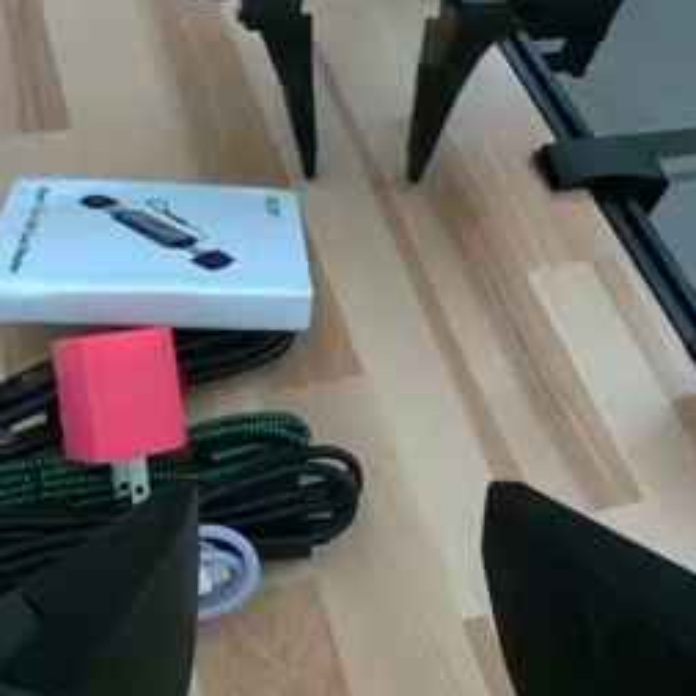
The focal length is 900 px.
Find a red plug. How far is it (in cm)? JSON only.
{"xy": [119, 397], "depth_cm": 27.2}
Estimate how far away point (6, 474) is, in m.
0.292
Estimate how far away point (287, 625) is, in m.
0.291
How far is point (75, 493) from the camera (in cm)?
29.2
